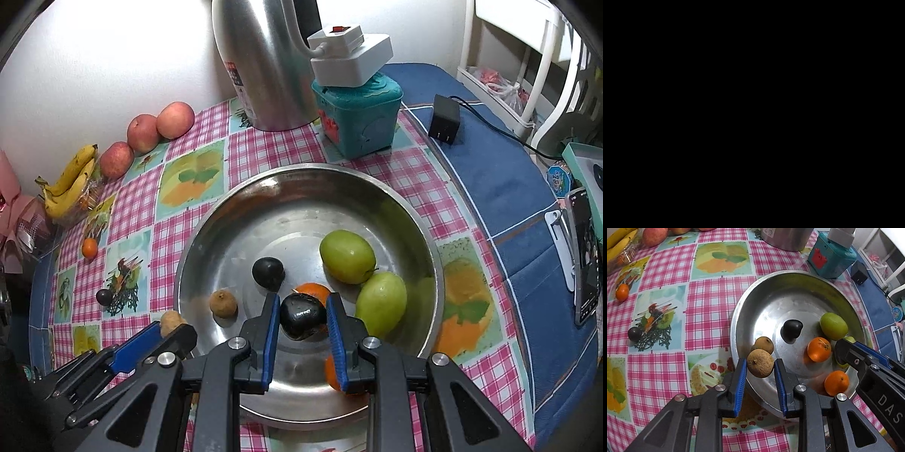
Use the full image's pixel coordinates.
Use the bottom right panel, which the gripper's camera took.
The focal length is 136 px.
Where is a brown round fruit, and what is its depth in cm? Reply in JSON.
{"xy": [760, 366], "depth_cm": 11.3}
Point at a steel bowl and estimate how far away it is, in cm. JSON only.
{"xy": [756, 285], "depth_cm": 18.8}
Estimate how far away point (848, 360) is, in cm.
10.5
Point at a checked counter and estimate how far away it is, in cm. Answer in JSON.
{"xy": [716, 308], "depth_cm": 20.3}
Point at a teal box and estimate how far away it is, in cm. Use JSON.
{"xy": [831, 259], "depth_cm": 21.5}
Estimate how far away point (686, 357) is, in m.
0.168
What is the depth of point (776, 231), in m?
0.247
